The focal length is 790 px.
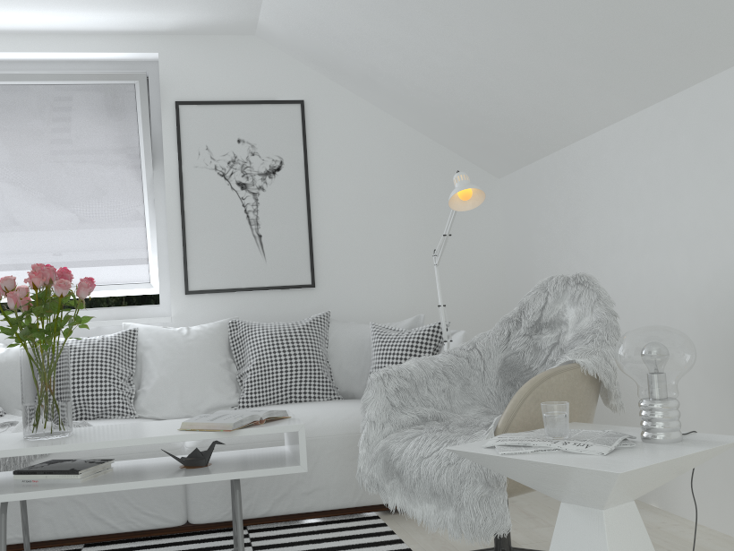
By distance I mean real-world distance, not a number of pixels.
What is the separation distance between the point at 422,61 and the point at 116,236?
2.07 meters

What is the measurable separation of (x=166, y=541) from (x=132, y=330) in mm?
1150

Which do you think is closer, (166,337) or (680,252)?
(680,252)

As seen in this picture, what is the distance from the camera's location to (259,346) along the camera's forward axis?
3.88m

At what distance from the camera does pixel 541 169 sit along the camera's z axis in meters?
4.20

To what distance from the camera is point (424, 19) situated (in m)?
3.42

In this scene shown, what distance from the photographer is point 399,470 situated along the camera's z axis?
2.49 m

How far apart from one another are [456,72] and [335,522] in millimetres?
2103

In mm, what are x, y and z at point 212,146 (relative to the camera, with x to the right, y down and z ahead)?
(-860, -718, 4395)

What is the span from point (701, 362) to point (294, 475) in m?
1.66

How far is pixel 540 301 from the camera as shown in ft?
9.58

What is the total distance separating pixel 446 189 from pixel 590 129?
120 centimetres

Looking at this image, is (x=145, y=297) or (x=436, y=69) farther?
(x=145, y=297)

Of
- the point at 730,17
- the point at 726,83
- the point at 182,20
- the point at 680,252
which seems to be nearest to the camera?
the point at 730,17

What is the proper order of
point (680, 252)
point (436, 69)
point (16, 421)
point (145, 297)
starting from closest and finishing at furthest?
point (680, 252) → point (16, 421) → point (436, 69) → point (145, 297)

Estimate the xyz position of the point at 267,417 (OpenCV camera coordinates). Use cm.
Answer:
(-34, 49, 273)

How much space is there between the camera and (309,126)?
14.9 ft

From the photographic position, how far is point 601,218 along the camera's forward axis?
3629 millimetres

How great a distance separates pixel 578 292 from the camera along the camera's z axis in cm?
279

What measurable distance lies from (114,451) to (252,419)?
86cm

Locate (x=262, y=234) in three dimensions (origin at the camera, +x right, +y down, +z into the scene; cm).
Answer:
(-58, -23, 442)

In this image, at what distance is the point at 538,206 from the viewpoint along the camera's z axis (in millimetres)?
4255

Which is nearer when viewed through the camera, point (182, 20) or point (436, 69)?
point (436, 69)
